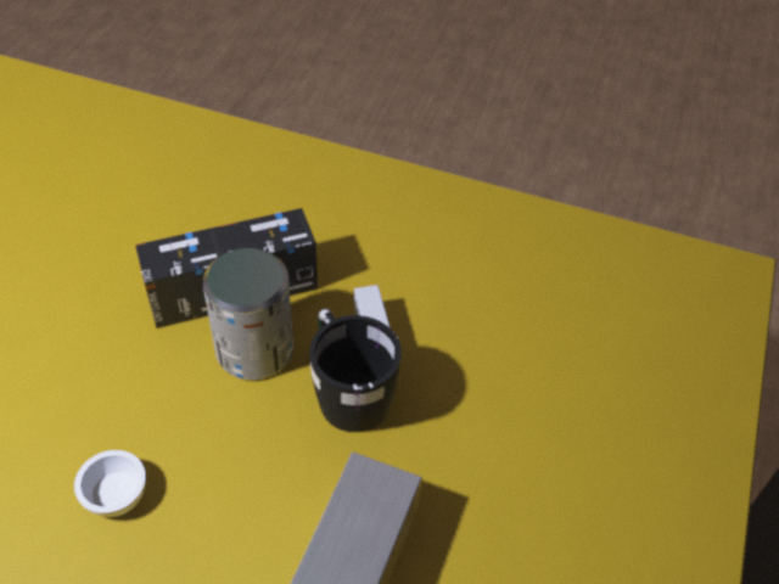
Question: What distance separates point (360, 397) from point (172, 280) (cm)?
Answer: Around 21.8 cm.

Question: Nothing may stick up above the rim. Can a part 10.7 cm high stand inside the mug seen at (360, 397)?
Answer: No.

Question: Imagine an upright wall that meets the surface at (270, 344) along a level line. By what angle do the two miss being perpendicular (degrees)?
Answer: Around 90 degrees.

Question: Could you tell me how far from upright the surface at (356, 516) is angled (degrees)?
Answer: Around 90 degrees.

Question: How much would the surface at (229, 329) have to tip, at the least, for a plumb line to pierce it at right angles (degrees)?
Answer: Around 90 degrees.

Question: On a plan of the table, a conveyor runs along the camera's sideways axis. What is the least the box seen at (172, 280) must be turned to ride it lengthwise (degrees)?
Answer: Around 19 degrees.

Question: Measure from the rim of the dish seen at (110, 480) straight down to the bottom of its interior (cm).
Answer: Around 2.0 cm.

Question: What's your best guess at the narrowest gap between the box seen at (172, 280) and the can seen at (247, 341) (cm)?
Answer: Around 1.7 cm.

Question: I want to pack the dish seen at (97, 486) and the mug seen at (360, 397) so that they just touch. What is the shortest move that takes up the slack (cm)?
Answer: Around 15.9 cm.

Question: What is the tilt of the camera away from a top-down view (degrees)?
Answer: Around 39 degrees.

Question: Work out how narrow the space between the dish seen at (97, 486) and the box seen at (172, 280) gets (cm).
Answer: Around 14.8 cm.

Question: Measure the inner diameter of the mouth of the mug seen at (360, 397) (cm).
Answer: Around 7.0 cm.

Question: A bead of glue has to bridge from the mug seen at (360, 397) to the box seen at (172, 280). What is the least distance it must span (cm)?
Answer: Around 7.0 cm.

